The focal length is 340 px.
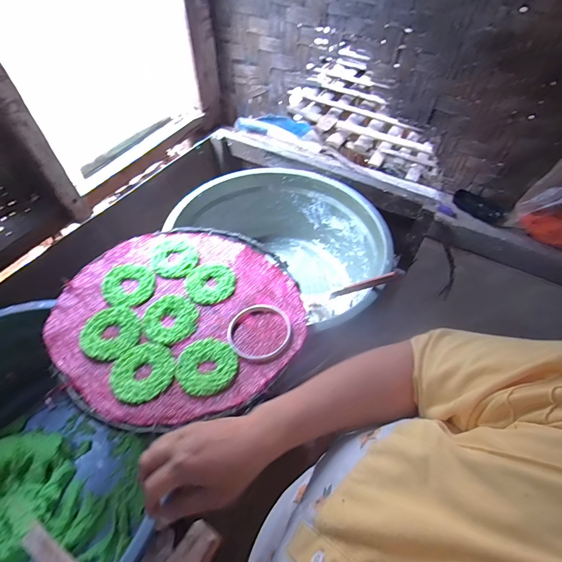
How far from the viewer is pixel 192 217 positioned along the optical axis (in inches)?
27.61

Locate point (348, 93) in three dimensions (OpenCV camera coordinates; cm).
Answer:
(21.4, -59.9, 109.9)

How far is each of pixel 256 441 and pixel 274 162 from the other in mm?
662

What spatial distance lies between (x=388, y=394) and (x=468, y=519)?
0.450ft

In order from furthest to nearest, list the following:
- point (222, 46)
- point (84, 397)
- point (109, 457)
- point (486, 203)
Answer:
point (222, 46), point (486, 203), point (109, 457), point (84, 397)

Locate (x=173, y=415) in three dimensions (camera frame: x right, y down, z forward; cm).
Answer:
(-13.3, 16.5, 42.4)

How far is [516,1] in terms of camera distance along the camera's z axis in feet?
1.831

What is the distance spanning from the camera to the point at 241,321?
0.517 metres

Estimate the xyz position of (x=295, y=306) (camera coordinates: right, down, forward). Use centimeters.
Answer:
(2.2, 3.9, 53.0)

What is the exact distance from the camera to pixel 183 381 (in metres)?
0.449

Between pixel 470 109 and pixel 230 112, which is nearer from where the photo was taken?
pixel 470 109

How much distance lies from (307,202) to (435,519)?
0.663 m

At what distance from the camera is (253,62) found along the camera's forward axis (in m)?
0.882

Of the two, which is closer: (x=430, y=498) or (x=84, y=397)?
(x=430, y=498)

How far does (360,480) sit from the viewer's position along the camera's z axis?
10.87 inches

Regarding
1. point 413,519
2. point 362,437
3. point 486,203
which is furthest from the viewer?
point 486,203

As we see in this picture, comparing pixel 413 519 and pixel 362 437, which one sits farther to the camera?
pixel 362 437

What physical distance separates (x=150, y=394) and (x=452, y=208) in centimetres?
73.8

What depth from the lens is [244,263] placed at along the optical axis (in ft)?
1.918

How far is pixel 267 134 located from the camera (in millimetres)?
979

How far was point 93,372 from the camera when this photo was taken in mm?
456

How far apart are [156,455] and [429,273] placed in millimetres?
763

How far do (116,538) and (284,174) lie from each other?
70.2 cm
